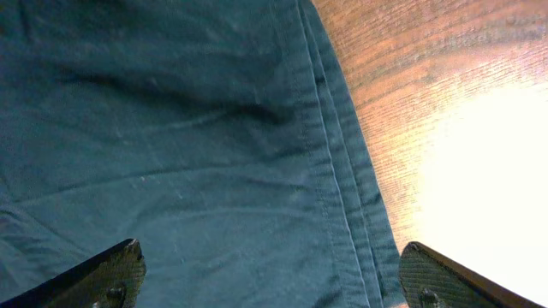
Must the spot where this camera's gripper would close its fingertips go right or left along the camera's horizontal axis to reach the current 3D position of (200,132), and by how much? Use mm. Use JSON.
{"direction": "left", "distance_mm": 43}

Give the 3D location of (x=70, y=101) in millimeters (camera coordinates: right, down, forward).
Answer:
(-136, -35, 186)

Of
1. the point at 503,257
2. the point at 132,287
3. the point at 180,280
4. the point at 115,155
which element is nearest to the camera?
the point at 132,287

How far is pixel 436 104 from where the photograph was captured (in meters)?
0.140

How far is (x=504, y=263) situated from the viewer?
157 millimetres

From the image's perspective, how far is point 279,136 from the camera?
0.161 m

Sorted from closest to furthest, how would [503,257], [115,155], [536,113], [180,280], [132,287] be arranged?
[132,287] → [536,113] → [503,257] → [115,155] → [180,280]

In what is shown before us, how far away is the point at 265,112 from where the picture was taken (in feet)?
0.524

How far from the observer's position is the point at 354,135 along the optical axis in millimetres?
153

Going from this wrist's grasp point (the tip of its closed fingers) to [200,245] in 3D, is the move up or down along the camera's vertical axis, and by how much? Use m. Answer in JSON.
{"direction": "down", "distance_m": 0.030}

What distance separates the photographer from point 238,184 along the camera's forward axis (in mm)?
173

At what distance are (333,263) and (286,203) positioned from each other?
2.05 inches

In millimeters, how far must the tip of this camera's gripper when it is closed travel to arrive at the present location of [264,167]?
77

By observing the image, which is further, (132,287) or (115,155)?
(115,155)

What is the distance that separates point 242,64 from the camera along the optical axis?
0.507 ft

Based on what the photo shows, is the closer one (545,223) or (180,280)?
(545,223)

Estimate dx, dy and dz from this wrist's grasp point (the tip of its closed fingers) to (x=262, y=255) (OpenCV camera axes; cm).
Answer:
(-0.6, 3.4, 9.1)

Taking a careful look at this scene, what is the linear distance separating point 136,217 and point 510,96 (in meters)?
0.234

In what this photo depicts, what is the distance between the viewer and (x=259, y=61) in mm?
152

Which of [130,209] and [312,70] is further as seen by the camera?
[130,209]

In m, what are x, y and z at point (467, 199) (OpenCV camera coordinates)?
(0.107, 0.026, 0.150)

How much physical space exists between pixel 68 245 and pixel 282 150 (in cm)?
19.9

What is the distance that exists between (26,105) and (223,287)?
19.1 cm

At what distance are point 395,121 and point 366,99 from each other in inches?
0.77

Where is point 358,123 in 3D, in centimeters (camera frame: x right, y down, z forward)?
(4.7, -1.6, 15.1)

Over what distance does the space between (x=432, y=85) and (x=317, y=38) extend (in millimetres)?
62

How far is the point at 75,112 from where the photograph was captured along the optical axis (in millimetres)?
187
